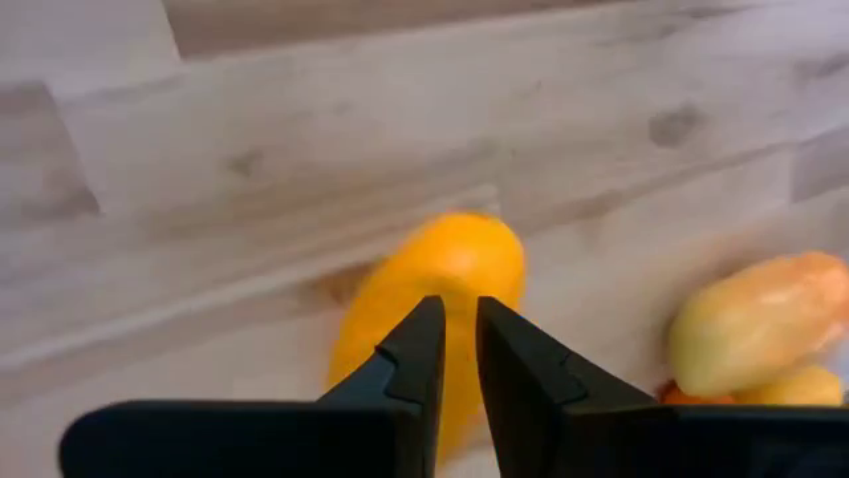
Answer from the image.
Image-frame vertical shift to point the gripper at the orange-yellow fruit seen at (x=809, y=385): Down.
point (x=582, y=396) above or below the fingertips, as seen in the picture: Below.
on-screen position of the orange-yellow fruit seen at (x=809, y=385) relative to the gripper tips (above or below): Below.
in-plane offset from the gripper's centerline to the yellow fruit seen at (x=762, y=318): 16 cm to the right, then 6 cm down.
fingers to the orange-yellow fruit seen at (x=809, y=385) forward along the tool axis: 11 cm.
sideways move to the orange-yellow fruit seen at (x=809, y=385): 22 cm to the right.
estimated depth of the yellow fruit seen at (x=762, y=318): 22 cm.
